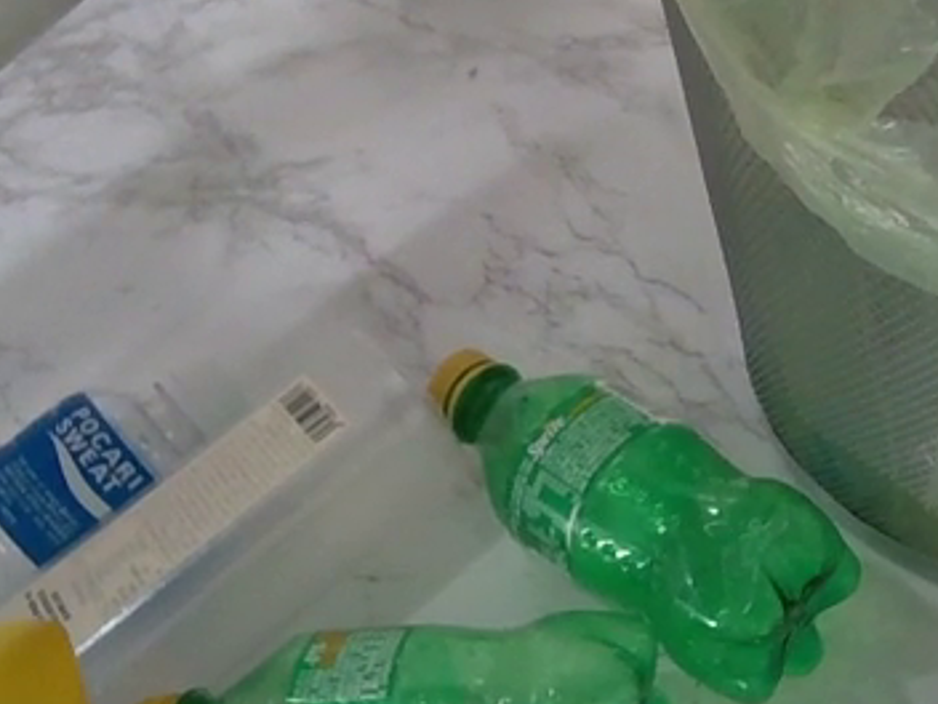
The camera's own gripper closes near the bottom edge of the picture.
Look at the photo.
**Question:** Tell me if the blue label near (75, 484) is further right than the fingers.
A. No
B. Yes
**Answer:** A.

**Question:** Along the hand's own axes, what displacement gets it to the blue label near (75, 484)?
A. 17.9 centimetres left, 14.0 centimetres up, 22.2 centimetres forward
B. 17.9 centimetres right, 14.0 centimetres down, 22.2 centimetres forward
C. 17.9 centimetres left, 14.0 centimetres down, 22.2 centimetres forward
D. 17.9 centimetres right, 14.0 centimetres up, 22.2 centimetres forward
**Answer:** C.

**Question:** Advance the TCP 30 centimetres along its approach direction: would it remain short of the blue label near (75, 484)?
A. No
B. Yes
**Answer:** A.

